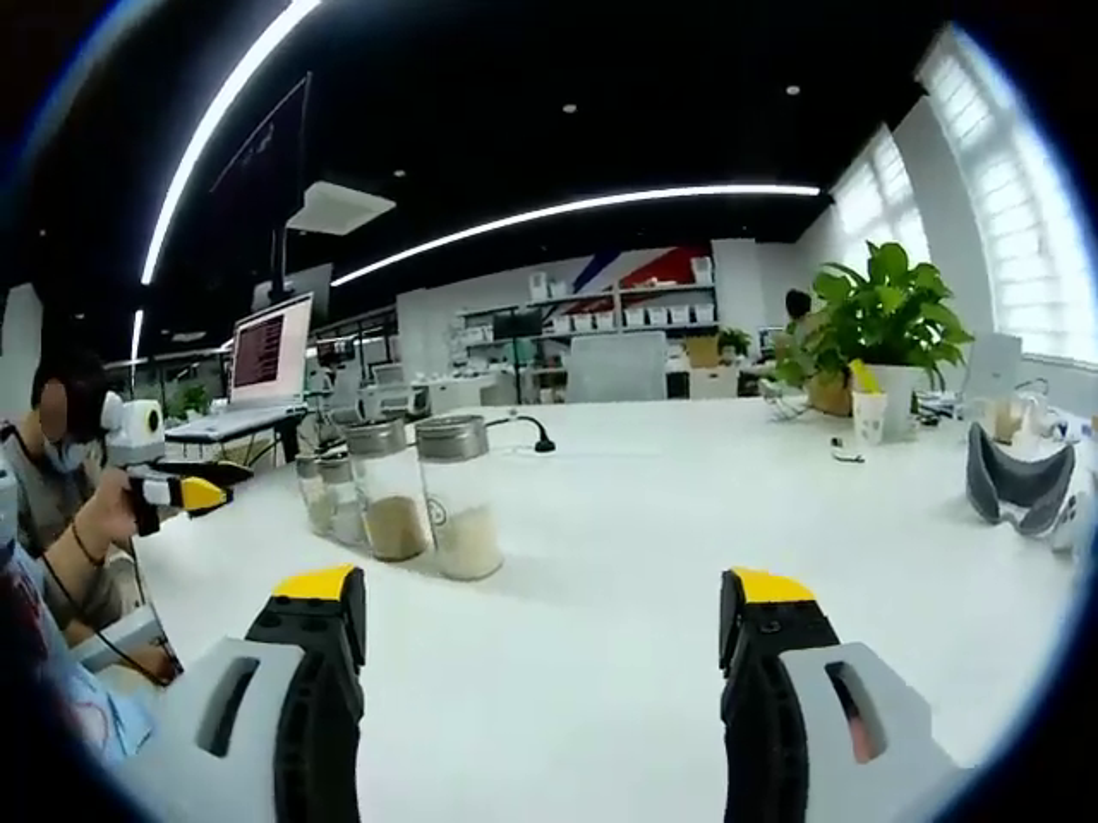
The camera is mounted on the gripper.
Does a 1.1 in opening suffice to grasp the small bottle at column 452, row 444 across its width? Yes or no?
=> no
